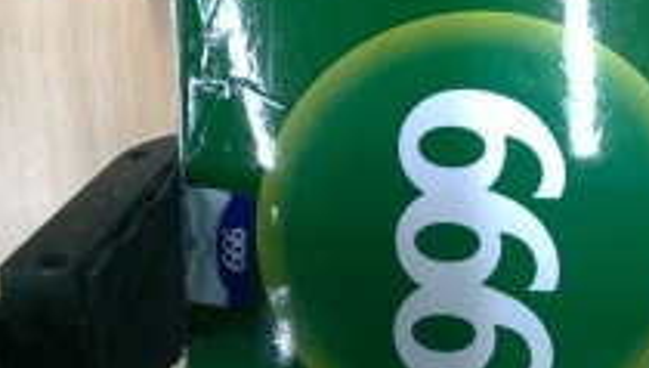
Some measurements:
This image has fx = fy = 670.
[request] Estimate the camera's range to pixel [641, 47]. Give it in centimetres. Number only.
[reply] 7.3
[request] Is pixel [128, 66] more distant from the camera than 20 centimeters?
[reply] yes
[request] Looking at this photo, is pixel [72, 171] farther from the camera than pixel [384, 66]?
[reply] yes
[request] Measure the straight-line distance from pixel [384, 66] to pixel [220, 13]. Give it in centimetres. Number only.
[reply] 2.0
[request] Tell me if pixel [220, 13] is beyond 3.4 centimeters from the camera.
[reply] yes
[request] Checking: how far is pixel [72, 171] from pixel [641, 47], in centimetres? Number only.
[reply] 25.1
